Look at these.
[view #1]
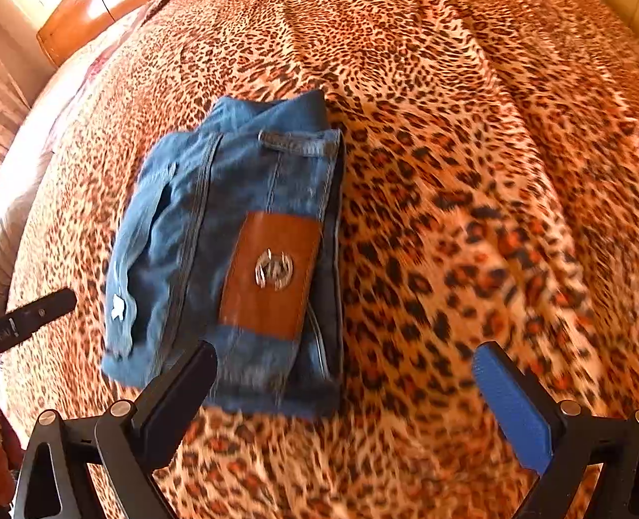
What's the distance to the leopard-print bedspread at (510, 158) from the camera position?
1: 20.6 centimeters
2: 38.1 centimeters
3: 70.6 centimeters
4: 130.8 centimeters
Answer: 1
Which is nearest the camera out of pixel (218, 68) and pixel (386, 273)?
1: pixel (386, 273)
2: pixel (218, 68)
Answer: 1
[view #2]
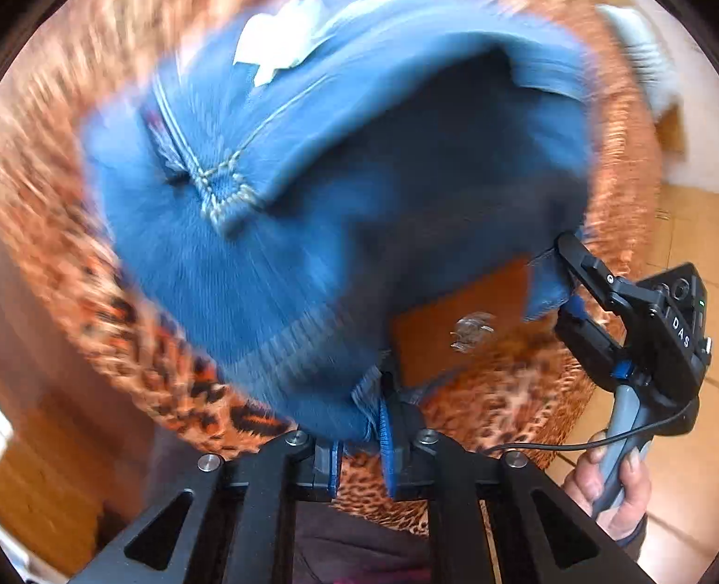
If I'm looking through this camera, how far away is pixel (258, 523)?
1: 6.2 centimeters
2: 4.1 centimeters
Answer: 2
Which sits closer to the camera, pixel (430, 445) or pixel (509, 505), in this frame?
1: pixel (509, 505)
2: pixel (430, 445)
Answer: 1
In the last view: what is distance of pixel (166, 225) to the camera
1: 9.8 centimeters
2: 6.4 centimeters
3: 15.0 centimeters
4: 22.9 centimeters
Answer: 2
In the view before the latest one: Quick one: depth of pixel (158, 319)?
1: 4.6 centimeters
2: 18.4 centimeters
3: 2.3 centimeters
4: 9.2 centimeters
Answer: 2
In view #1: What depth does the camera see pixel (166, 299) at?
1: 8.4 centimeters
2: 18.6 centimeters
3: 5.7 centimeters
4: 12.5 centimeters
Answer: 2
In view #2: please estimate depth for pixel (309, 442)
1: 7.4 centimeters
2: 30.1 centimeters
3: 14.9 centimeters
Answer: 1
